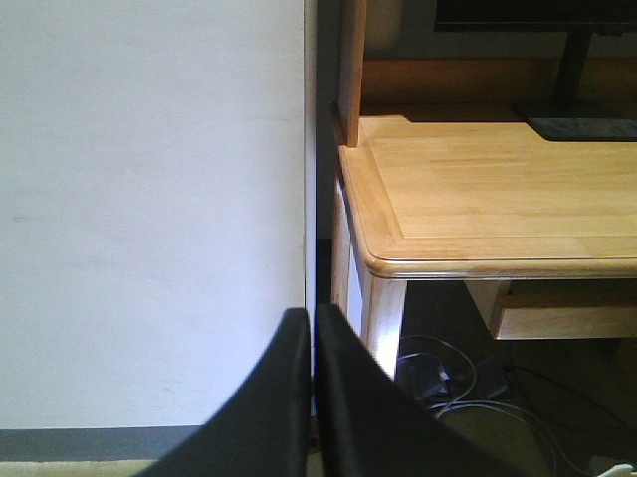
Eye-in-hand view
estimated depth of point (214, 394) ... 975 mm
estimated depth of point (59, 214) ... 774 mm
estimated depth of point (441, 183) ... 632 mm
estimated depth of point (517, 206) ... 581 mm
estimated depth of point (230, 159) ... 736 mm
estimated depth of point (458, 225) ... 544 mm
